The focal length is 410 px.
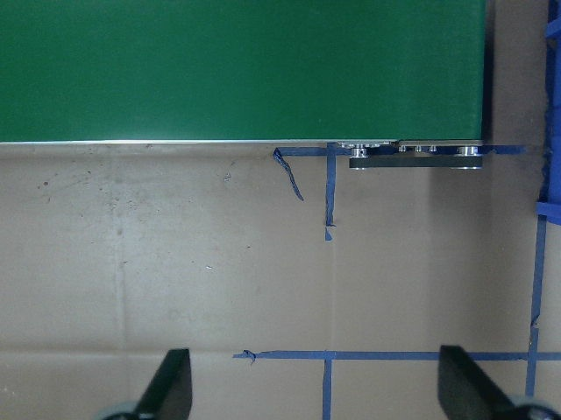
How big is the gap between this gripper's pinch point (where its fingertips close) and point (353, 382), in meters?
0.363

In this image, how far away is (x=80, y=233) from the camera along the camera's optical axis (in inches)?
18.71

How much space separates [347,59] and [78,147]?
0.313m

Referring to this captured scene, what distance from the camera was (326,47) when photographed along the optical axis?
1.242 feet

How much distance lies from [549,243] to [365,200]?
8.37 inches

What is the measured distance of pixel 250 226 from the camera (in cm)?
46.8

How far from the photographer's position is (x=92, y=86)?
1.277 feet

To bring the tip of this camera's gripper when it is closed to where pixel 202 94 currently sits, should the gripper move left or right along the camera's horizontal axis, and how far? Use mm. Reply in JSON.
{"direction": "left", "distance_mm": 87}

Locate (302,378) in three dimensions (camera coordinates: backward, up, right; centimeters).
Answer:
(-48.5, -20.1, 2.4)

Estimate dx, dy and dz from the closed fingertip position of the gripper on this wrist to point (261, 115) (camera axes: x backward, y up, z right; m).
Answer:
(-0.226, 0.148, -0.031)

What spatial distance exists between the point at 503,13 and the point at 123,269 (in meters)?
0.511

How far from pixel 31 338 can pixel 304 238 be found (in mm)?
352

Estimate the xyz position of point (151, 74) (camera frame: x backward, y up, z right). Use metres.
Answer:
(-0.386, 0.129, -0.124)

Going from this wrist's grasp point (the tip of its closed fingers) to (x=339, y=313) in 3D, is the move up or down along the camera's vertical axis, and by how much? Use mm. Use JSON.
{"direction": "down", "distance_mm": 63}

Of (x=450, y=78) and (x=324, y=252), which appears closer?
(x=450, y=78)

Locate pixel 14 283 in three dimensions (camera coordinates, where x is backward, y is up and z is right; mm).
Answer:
(-484, -87, -320)

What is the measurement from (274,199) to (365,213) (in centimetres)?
10.5

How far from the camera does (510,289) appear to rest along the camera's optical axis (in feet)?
1.528

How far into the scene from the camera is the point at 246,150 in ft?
1.507

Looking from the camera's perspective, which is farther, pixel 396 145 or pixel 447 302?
pixel 447 302

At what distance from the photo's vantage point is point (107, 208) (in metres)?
0.471

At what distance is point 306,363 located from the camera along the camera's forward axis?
483 mm

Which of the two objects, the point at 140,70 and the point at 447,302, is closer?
the point at 140,70

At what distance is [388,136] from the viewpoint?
1.256 ft

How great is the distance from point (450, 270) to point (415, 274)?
41 millimetres
